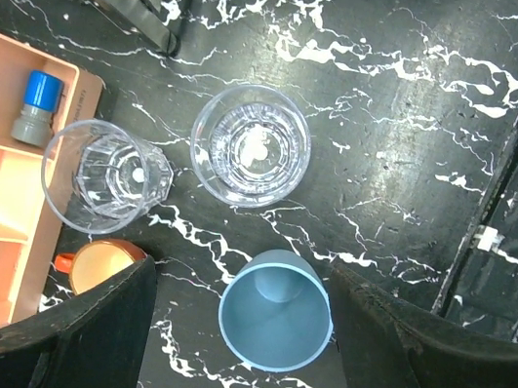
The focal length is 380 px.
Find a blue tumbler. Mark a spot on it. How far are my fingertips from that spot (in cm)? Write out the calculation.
Where the fingertips would meet: pixel (239, 272), depth: about 14.9 cm
Blue tumbler: pixel (274, 306), depth: about 35.4 cm
Ahead = object depth - fingertip depth = 35.4 - 14.9 = 20.5 cm
Right of the fingertips: about 3.0 cm
Down from the fingertips: about 5.8 cm
Straight-line distance = sqrt(ahead^2 + right^2 + down^2) = sqrt(20.5^2 + 3.0^2 + 5.8^2) = 21.5 cm
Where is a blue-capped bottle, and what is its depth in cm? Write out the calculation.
Location: (31, 129)
Opposite edges: (28, 143), (51, 75)
Size in pixels = sqrt((51 - 28)^2 + (143 - 75)^2) = 72 px
True size: about 6.4 cm
Distance = focal length * true size / size in pixels = 380 * 6.4 / 72 = 33.8 cm
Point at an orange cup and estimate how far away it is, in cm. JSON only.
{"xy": [105, 257], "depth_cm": 32.6}
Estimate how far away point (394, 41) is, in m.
0.32
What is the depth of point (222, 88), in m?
0.35
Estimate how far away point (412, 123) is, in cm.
33.1
